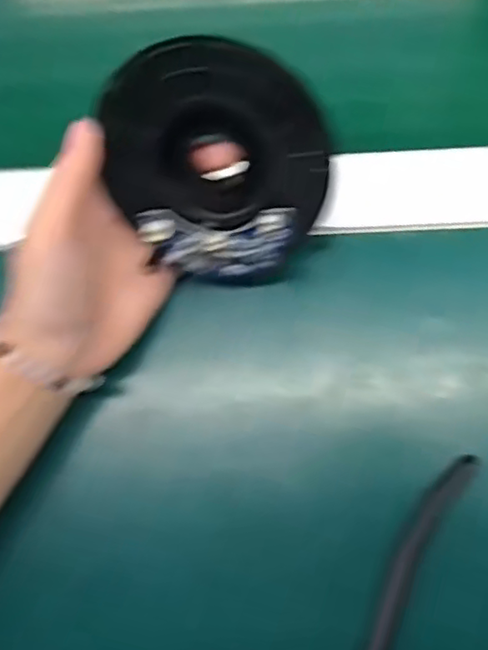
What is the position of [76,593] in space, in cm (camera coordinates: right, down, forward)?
(-7.2, 11.9, 32.0)

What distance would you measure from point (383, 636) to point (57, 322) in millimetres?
190

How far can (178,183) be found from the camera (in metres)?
0.295

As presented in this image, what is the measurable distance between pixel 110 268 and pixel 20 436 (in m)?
0.081

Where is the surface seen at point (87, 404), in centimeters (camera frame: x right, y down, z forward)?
(-7.0, 3.5, 32.0)

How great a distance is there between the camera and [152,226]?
28.7 cm

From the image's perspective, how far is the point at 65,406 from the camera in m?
0.310

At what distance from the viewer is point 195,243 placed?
290mm

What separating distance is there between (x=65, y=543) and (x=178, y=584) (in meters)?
0.057

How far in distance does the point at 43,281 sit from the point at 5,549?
0.124 metres

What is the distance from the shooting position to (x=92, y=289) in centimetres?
28.9

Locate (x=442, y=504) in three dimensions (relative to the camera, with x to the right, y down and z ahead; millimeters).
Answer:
(90, 79, 291)

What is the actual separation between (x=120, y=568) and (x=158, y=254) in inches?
5.82

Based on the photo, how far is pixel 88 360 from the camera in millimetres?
298

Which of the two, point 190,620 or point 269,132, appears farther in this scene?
point 190,620

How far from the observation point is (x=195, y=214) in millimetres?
303

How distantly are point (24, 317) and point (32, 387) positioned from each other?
0.031m

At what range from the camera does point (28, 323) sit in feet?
0.913

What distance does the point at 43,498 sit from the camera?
319 millimetres
